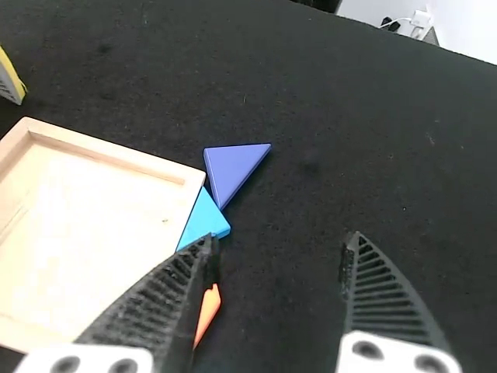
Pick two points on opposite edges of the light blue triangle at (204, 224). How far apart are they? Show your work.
Actual span ~ 2.3 cm
Opposite edges: (189, 218), (227, 234)
Span in the image = sqrt((227 - 189)**2 + (234 - 218)**2) = 41 px
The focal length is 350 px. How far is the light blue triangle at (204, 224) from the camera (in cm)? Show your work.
Distance = focal length * actual span / span in the image = 350 * 2.3 / 41 = 19.6 cm
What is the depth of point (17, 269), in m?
0.17
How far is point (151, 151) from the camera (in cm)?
22.7
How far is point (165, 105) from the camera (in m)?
0.25
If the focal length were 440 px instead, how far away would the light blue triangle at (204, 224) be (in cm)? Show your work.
Distance = focal length * actual span / span in the image = 440 * 2.3 / 41 = 24.7 cm
